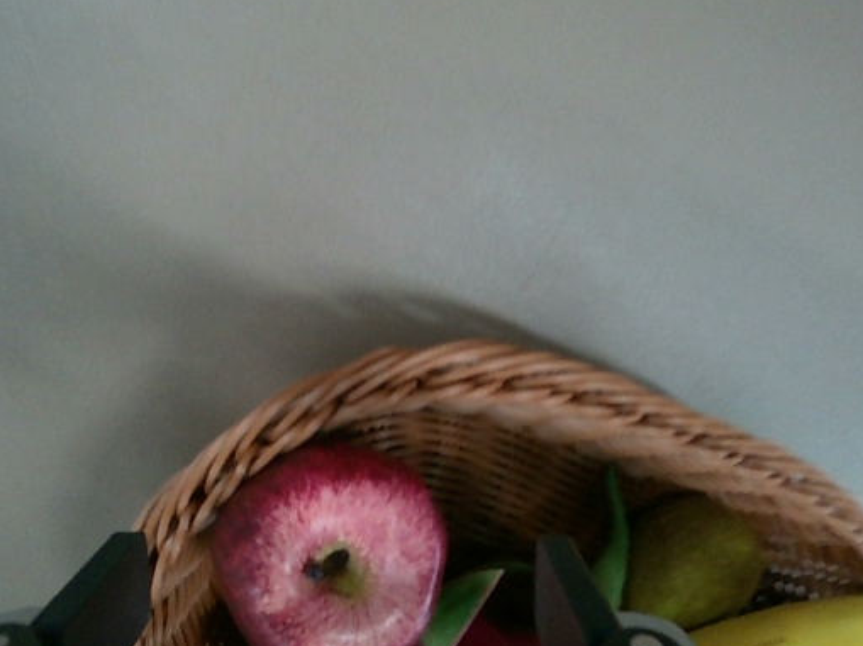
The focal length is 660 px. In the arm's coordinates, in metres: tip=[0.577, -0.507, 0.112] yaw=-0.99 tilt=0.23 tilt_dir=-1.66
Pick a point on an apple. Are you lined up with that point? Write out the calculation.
Apple: pixel (331, 538)
Where the gripper would land: (331, 522)
Gap right in the image: about 0.000 m
Gap up in the image: about -0.005 m
Image right, in the arm's axes = (cos(yaw), sin(yaw)) = (cos(-0.99), sin(-0.99)) = (0.549, -0.836)
Image up, in the arm's axes = (-sin(yaw), cos(yaw)) = (0.836, 0.549)
Move = gap right * image right + gap up * image up = 0.000 * (0.549, -0.836) + (-0.005) * (0.836, 0.549) = (-0.004, -0.003) m
Goal = tip + move = (0.577, -0.507) + (-0.004, -0.003) = (0.573, -0.510) m
Distance to move = sqrt((-0.004)^2 + (-0.003)^2) = 0.005 m
Lined up (within 0.02 m)? 0.005 < 0.02, so yes
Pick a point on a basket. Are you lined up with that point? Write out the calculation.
Basket: pixel (511, 431)
Where the gripper would land: (331, 522)
Gap right in the image: about 0.086 m
Gap up in the image: about -0.012 m, after correcting for the viewing angle (in raw pixels, the point is above the landing spot)
Image right, in the arm's axes = (cos(yaw), sin(yaw)) = (cos(-0.99), sin(-0.99)) = (0.549, -0.836)
Image up, in the arm's axes = (-sin(yaw), cos(yaw)) = (0.836, 0.549)
Move = gap right * image right + gap up * image up = 0.086 * (0.549, -0.836) + (-0.012) * (0.836, 0.549) = (0.037, -0.078) m
Goal = tip + move = (0.577, -0.507) + (0.037, -0.078) = (0.614, -0.585) m
Distance to move = sqrt(0.037^2 + (-0.078)^2) = 0.086 m
Lined up (within 0.02 m)? 0.086 >= 0.02, so no
